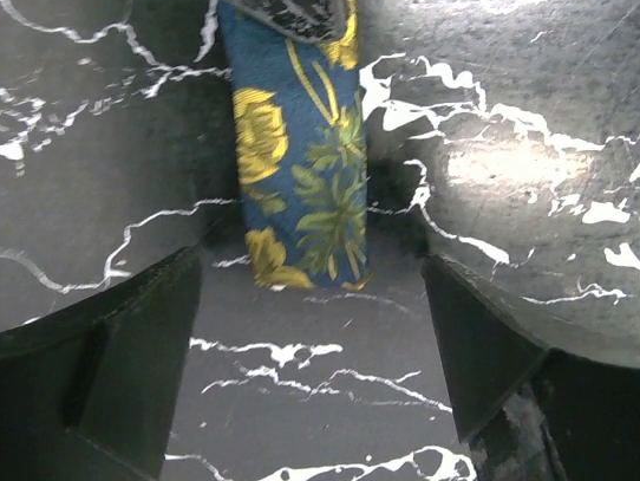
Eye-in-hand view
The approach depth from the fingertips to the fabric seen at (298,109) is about 1.4 cm.
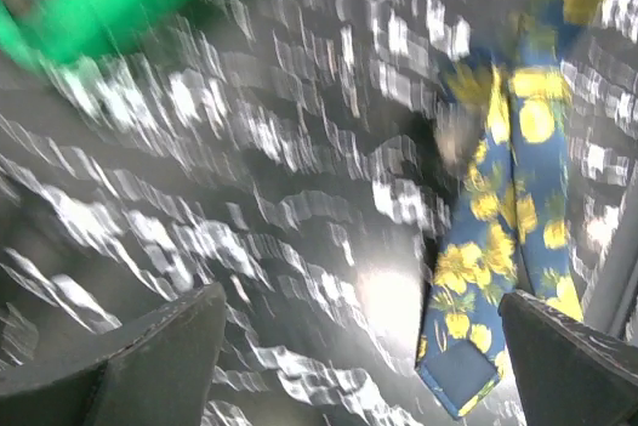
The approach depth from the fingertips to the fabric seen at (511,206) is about 15.4 cm.
